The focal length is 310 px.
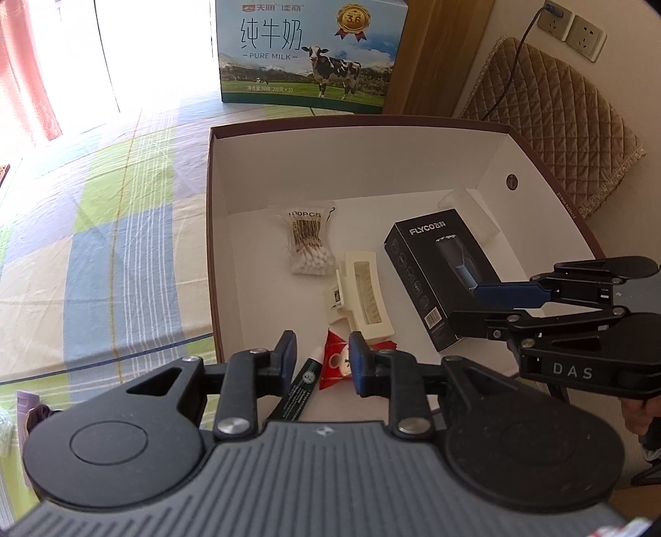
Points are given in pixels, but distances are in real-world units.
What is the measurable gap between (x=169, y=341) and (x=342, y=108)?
0.43 metres

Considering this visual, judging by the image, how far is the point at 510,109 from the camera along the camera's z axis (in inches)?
22.22

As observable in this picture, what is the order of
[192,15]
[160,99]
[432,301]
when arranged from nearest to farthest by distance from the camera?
[432,301] → [160,99] → [192,15]

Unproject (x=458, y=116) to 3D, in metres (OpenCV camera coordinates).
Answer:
(0.396, -0.432, 0.778)

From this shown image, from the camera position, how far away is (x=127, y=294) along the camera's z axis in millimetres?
272

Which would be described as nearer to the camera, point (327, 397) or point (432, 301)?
point (327, 397)

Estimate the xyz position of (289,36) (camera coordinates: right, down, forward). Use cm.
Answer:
(-5.1, -33.1, 36.1)

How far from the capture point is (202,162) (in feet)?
1.24

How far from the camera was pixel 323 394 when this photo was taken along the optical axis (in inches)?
9.55

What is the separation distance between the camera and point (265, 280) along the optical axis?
0.972 feet

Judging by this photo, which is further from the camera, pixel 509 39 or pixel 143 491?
pixel 509 39

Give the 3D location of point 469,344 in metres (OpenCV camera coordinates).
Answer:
(0.146, 0.082, 0.278)

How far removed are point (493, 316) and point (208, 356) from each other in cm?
23.2

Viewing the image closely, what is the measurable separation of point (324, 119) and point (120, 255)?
0.859 feet

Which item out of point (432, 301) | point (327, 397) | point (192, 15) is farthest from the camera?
point (192, 15)

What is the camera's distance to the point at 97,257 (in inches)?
11.33

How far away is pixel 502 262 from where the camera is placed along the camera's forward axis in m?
0.34

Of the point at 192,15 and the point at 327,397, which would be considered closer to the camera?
the point at 327,397

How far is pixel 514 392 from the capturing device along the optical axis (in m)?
0.07

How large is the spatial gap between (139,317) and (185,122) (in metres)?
0.33

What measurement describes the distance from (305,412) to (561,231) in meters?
0.32

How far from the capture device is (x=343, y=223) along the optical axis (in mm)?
342

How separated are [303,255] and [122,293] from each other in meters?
0.20
